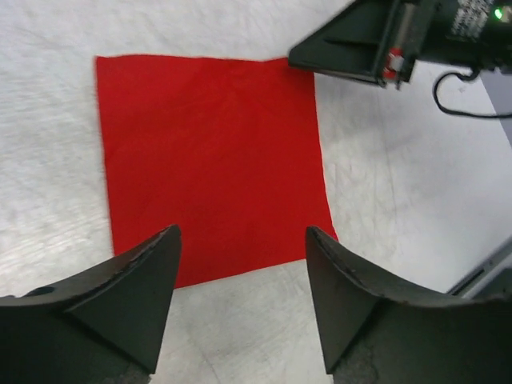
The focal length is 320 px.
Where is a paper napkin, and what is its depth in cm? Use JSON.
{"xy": [209, 160], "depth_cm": 27.9}
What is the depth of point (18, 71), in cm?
23.1
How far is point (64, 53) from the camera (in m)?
0.25
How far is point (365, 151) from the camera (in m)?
0.36
